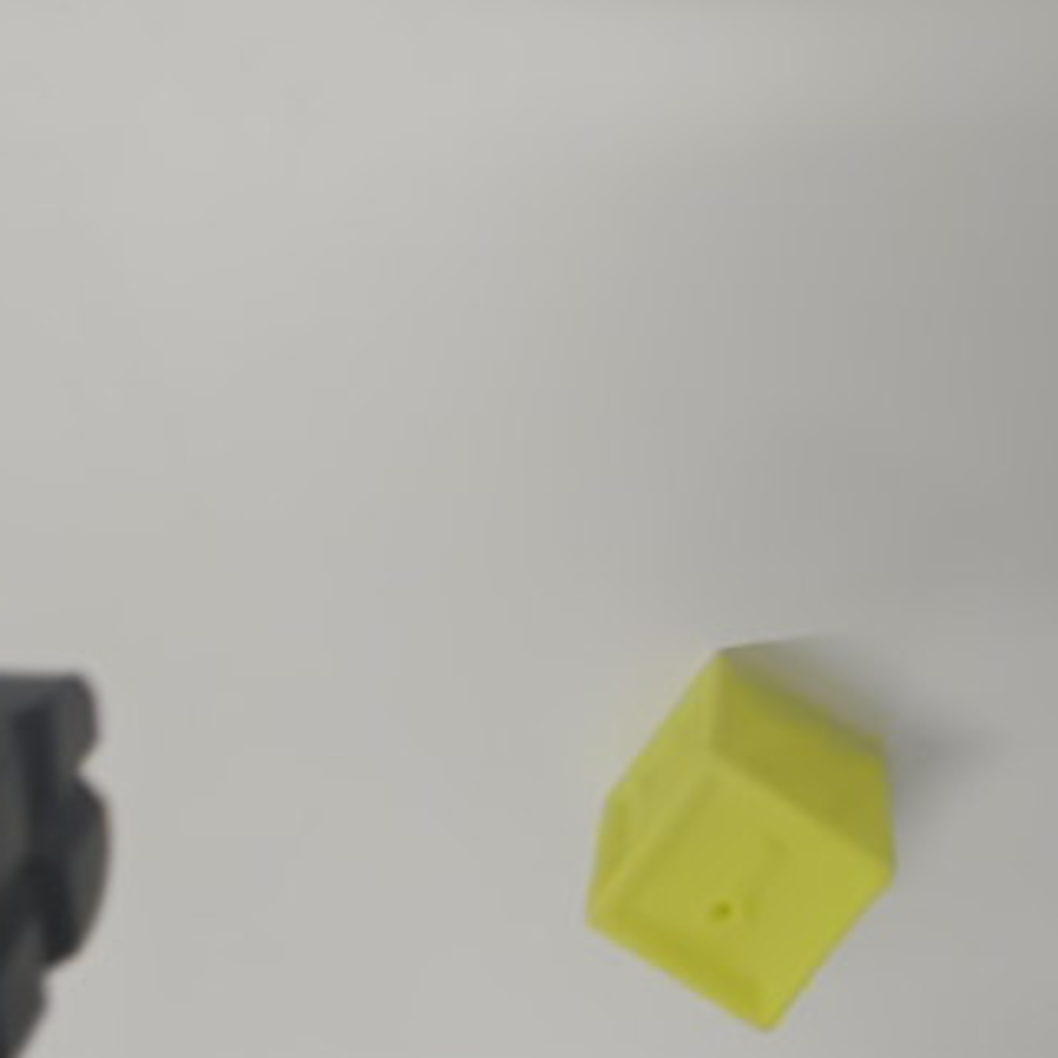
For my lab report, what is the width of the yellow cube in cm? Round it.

About 7 cm, judging by the image.

